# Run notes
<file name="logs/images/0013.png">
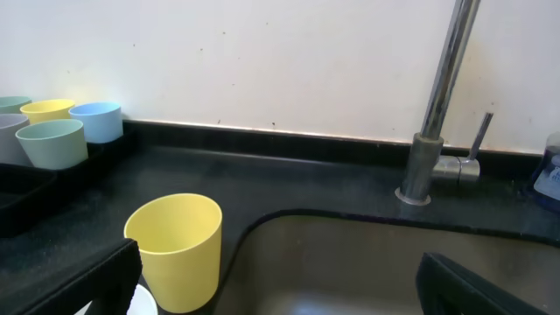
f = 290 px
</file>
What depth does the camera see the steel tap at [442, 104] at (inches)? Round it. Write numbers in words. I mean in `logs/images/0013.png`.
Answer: thirteen inches
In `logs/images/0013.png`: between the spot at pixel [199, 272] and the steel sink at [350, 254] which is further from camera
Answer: the steel sink at [350, 254]
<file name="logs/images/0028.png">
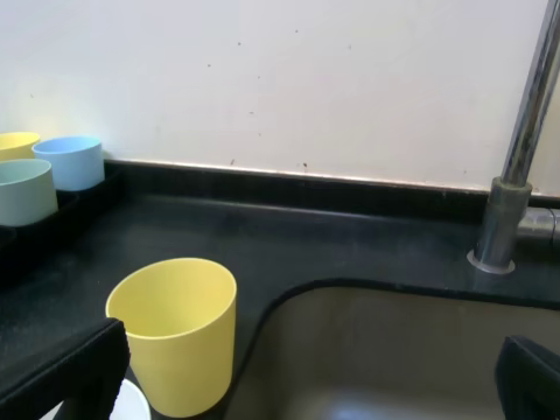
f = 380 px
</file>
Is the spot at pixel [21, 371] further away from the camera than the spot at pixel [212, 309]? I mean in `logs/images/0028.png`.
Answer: nope
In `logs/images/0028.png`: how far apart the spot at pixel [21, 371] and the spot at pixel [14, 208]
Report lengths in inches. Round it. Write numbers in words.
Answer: sixteen inches
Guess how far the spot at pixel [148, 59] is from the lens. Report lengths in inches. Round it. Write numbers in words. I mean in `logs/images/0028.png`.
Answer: nineteen inches
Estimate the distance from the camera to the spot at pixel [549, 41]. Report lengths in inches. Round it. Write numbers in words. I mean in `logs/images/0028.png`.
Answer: eleven inches
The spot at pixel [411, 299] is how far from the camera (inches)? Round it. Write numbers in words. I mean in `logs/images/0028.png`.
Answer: fourteen inches
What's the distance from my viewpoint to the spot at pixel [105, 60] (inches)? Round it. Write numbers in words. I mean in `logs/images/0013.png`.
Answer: twenty inches
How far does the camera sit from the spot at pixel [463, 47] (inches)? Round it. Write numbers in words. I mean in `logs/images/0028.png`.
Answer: sixteen inches
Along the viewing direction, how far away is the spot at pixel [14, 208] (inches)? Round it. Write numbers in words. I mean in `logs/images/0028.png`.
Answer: sixteen inches
